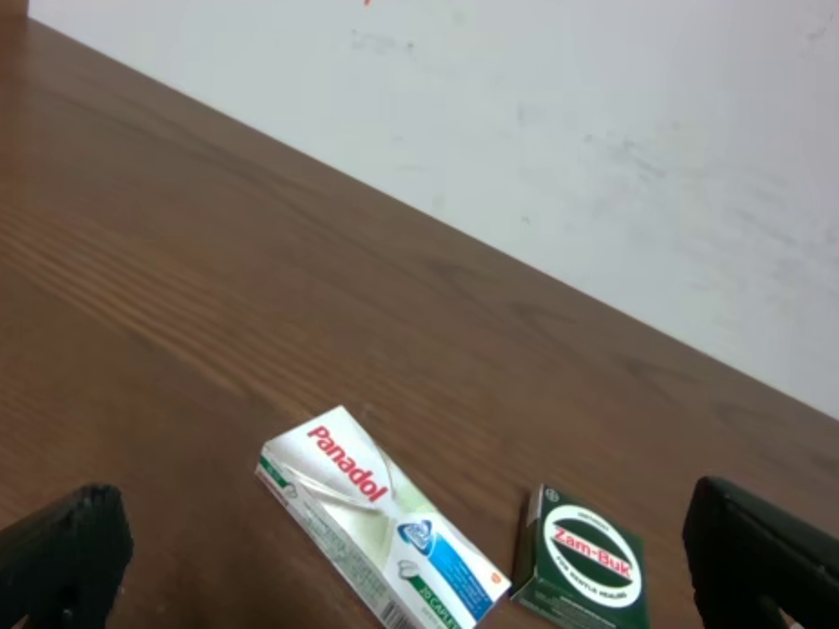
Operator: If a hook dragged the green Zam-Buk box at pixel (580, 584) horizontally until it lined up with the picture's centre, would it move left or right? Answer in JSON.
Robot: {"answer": "left"}
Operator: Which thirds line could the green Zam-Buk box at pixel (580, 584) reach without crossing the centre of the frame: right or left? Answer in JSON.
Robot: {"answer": "right"}
